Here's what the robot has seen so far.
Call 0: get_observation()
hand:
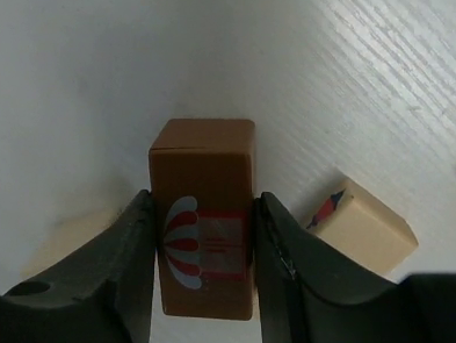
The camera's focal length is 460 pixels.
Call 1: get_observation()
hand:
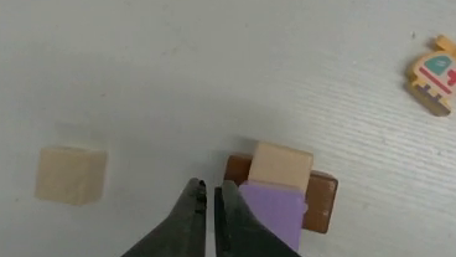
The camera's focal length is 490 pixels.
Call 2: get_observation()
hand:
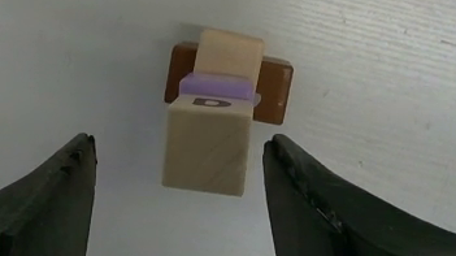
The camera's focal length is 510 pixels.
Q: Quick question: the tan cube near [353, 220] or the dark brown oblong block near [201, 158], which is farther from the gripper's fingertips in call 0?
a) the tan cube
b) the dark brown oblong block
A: a
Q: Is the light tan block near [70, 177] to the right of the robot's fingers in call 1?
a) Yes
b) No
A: b
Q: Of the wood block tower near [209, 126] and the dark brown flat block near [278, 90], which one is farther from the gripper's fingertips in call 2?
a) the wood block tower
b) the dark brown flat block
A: b
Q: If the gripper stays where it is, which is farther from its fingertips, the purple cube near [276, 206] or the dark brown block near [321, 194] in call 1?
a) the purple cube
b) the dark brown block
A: b
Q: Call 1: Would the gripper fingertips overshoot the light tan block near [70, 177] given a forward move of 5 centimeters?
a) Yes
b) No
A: b
